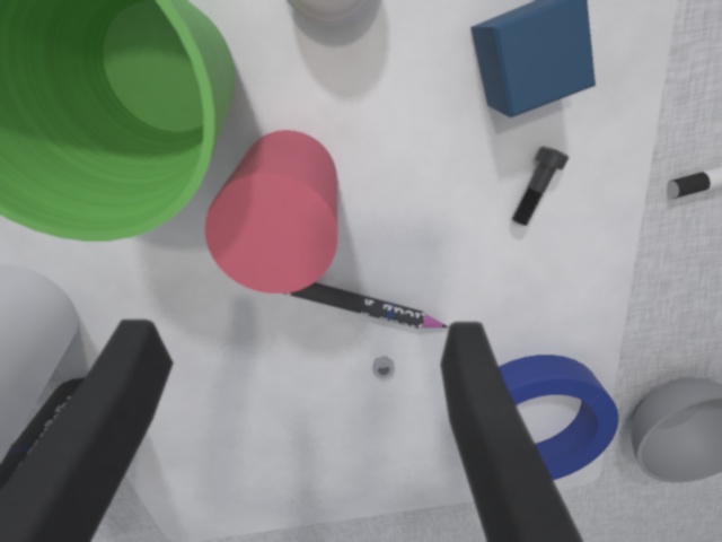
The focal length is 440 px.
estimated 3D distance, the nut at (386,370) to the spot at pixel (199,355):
12.3 cm
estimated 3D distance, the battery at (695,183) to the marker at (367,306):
19.0 cm
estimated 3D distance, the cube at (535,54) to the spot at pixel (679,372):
26.4 cm
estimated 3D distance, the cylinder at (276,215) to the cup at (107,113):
10.1 cm
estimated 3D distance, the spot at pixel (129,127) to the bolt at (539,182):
20.2 cm
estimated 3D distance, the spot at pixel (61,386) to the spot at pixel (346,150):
23.5 cm
